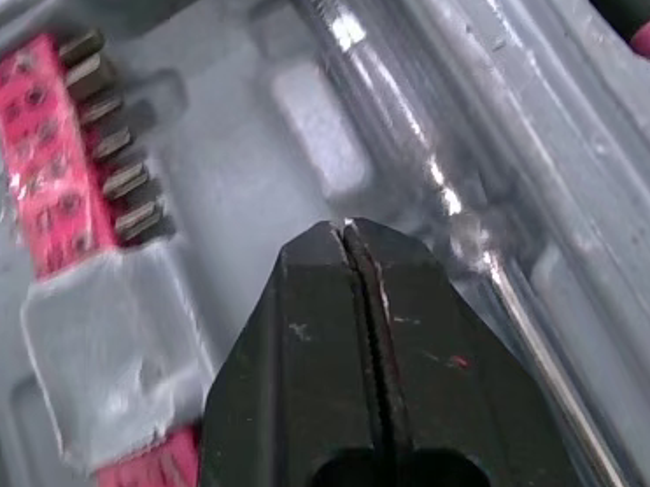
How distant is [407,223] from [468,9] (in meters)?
0.03

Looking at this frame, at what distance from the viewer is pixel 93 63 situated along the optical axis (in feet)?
0.40

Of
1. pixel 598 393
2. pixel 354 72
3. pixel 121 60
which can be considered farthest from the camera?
pixel 121 60

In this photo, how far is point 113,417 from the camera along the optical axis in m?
0.11

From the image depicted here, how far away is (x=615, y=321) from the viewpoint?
0.09 metres

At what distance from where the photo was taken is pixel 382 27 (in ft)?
0.36

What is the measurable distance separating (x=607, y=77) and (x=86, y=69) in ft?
0.29

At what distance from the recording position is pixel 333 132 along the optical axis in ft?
0.36

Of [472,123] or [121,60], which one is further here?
[121,60]

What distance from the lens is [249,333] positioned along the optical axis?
74 mm

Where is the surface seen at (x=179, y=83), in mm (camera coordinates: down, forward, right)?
(-30, 126, -27)

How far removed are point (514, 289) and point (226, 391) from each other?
0.04 meters

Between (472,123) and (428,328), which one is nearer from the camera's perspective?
(428,328)

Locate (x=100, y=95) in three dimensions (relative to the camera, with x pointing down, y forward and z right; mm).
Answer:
(-28, 125, -42)

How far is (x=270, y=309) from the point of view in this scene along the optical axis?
75 mm

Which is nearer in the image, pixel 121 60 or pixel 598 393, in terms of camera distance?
pixel 598 393

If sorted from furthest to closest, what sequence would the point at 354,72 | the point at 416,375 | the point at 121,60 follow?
the point at 121,60, the point at 354,72, the point at 416,375

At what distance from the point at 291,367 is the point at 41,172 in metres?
0.07

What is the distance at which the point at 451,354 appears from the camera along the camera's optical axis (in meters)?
0.07

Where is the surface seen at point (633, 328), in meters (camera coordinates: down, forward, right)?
(0.010, 0.087, 0.038)

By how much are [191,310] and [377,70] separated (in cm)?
4.8

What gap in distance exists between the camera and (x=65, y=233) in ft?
0.38

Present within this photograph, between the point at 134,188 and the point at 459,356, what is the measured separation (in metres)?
0.07
